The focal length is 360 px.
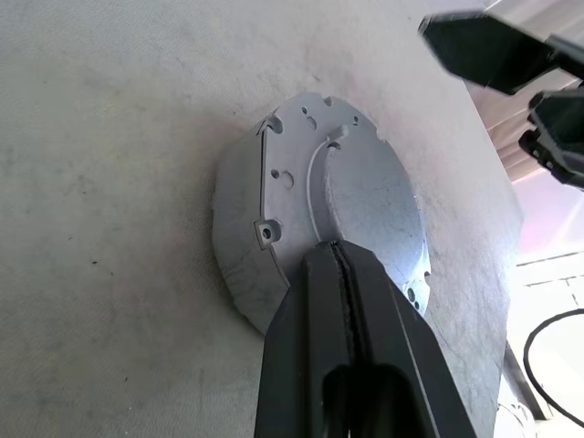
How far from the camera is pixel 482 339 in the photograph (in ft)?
0.890

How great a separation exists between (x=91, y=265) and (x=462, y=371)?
22.8 cm

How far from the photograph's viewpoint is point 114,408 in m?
0.090

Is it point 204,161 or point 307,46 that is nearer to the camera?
point 204,161

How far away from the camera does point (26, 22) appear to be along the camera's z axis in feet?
0.341

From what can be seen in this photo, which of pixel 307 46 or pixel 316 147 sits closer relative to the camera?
pixel 316 147

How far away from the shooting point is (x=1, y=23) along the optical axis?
3.90 inches

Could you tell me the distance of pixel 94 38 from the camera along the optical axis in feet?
0.388

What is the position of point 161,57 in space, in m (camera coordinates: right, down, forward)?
(-0.050, -0.063, 0.137)

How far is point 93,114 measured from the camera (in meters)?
0.111

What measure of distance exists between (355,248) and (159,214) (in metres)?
0.065

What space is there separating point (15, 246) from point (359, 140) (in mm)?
114

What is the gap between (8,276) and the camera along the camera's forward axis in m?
0.084

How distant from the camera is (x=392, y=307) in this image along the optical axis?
66 millimetres

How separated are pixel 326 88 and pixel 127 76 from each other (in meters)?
0.139

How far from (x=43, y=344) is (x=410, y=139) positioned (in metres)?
0.289

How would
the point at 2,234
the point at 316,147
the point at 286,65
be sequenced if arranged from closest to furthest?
the point at 2,234
the point at 316,147
the point at 286,65

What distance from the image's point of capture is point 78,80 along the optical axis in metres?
0.110

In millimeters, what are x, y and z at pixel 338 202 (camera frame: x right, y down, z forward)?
(15, -6, 115)

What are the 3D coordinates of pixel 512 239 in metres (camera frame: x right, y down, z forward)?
(0.280, 0.023, 0.452)

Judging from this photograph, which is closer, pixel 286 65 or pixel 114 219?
pixel 114 219

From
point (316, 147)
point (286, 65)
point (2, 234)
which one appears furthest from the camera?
point (286, 65)

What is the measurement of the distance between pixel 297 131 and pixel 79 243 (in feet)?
0.236
